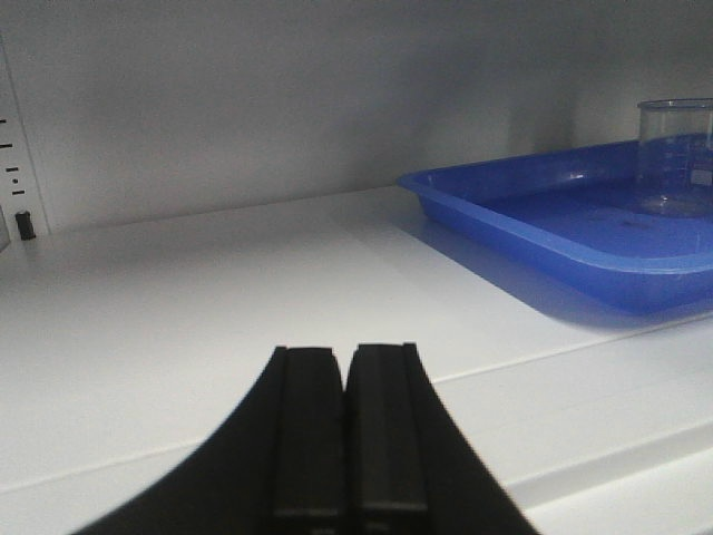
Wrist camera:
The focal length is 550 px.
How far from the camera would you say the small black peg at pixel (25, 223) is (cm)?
48.3 cm or so.
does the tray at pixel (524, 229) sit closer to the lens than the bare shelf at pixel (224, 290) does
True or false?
true
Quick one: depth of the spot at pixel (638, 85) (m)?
I'd estimate 0.642 m.
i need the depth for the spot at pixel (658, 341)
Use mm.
The camera is 232 mm from the spot at pixel (658, 341).
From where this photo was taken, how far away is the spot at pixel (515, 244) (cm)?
I'd say 31.1 cm.
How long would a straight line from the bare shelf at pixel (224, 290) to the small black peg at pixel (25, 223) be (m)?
Somewhere around 0.259 m.
